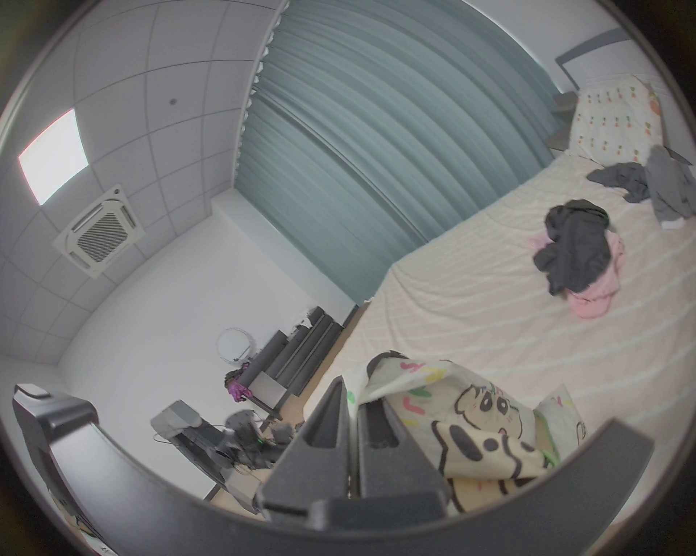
The vector from the surface at x=213, y=326 to the surface at x=305, y=367 has a length of 1.4 m.
Straight-line distance, the surface at x=183, y=215 to the surface at x=262, y=342: 2.2 m.
The 3D distance between the surface at x=305, y=308 and the surface at x=337, y=221 comes to 1.5 m.
Of the surface at x=305, y=308 and the surface at x=305, y=367, the shallower in depth is the surface at x=305, y=367.
In camera coordinates, the surface at x=337, y=221 has a depth of 2.1 m.
The camera sees the surface at x=240, y=258 at a depth of 2.7 m.
In this image, the depth of the surface at x=213, y=326 is roughly 2.2 m.
In camera coordinates, the surface at x=183, y=215 has a depth of 2.1 m.
